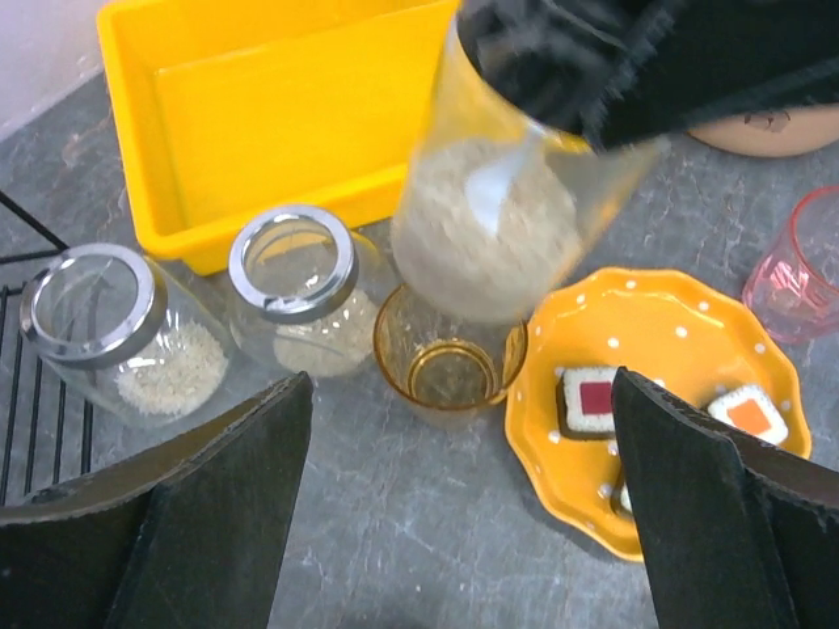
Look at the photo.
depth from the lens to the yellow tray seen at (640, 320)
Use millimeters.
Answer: 401mm.
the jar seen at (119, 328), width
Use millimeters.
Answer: 75mm.
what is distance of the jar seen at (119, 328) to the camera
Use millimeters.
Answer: 287mm.
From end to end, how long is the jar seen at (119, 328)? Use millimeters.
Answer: 117mm.
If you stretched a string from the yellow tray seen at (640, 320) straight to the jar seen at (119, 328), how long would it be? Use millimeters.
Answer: 321mm.
